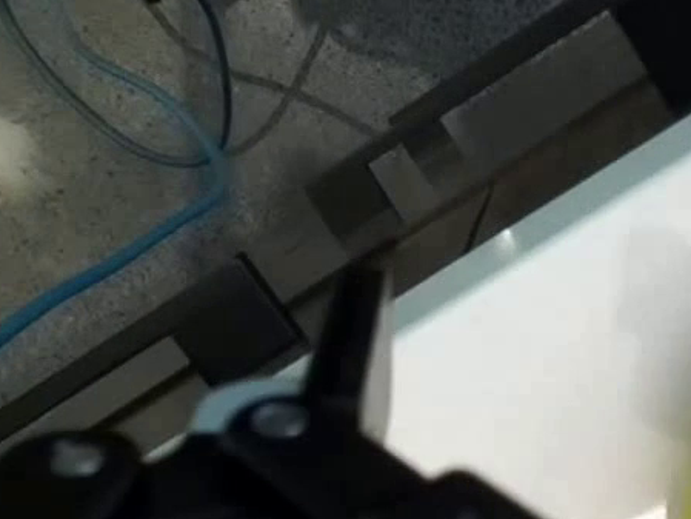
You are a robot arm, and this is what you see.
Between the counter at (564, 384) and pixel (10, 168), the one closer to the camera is the counter at (564, 384).
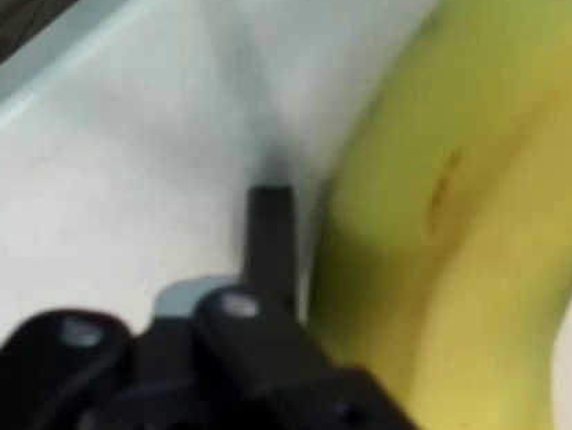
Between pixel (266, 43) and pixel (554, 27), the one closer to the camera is pixel (554, 27).
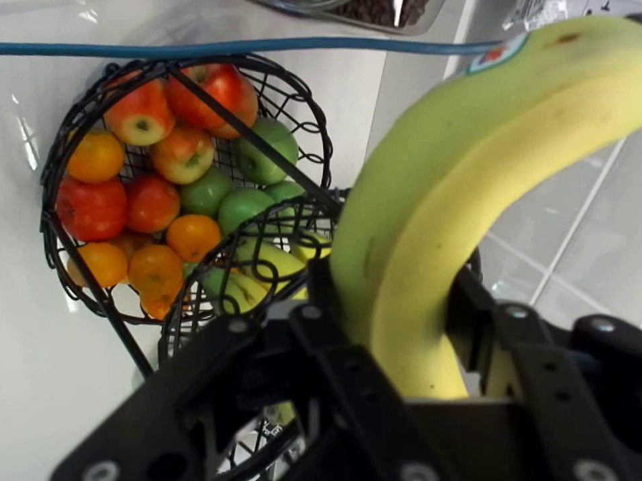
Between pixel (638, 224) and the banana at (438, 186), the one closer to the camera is the banana at (438, 186).
